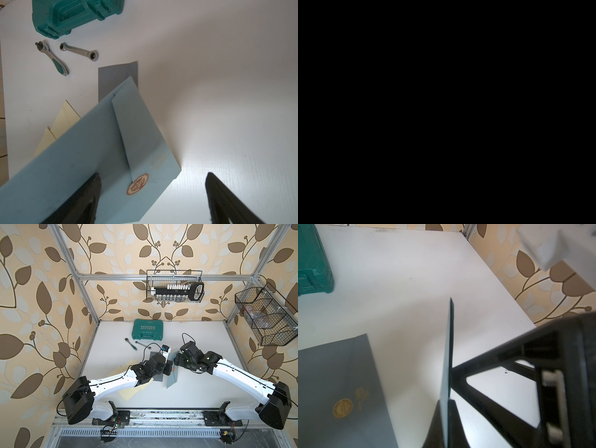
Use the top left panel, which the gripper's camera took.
[request] What's the length of the vector from the light blue envelope near (86,155) to the round seal near (137,184)?
A: 9cm
B: 5cm
[reply] A
[request] Give me the depth of the surface at (39,145).
A: 4cm
B: 19cm
C: 9cm
D: 42cm
[reply] D
[request] What distance is the round seal near (137,184) from the camera at?
A: 34cm
B: 10cm
C: 15cm
D: 23cm
[reply] C
[request] camera distance: the surface at (141,197) less than the light blue envelope near (86,155)?
A: Yes
B: No
[reply] B
[request] For this image, determine the depth of the surface at (212,21).
A: 188cm
B: 92cm
C: 22cm
D: 45cm
[reply] C
